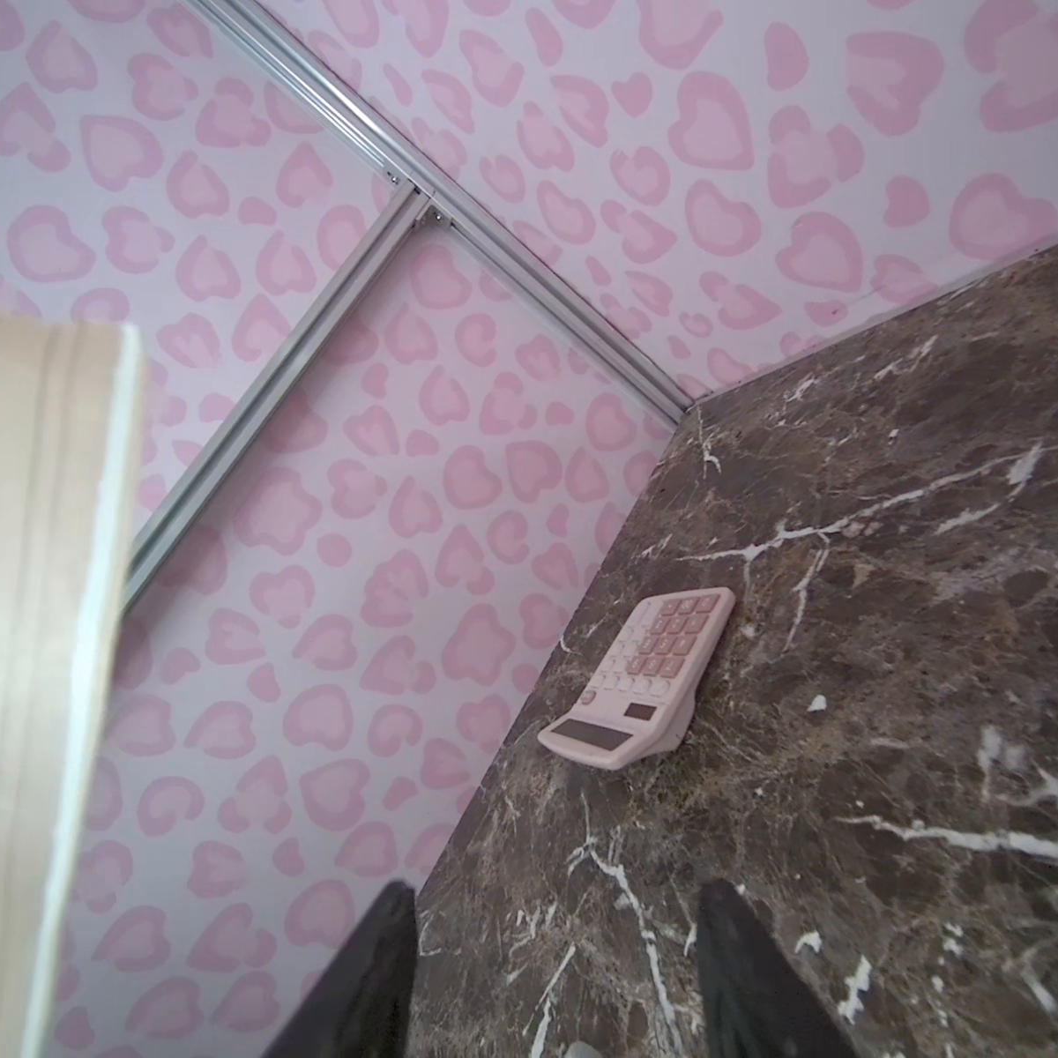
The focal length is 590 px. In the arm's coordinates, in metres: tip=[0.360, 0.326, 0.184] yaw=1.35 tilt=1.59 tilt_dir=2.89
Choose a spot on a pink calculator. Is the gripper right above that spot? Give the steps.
Pink calculator: at (623, 721)
Spot straight below the gripper: below the image
Gap right in the image ≈ -0.118 m
Gap up in the image ≈ 0.245 m
Image right, in the arm's axes = (cos(yaw), sin(yaw)) = (cos(1.35), sin(1.35)) = (0.219, 0.976)
Image up, in the arm's axes = (-sin(yaw), cos(yaw)) = (-0.976, 0.219)
Move = gap right × image right + gap up × image up = -0.118 × (0.219, 0.976) + 0.245 × (-0.976, 0.219) = (-0.265, -0.062) m
Target = tip + move = (0.360, 0.326) + (-0.265, -0.062) = (0.095, 0.264) m
Length of the move = √((-0.265)² + (-0.062)²) = 0.272 m
Lined up (within 0.02 m)? 0.272 ≥ 0.02, so no
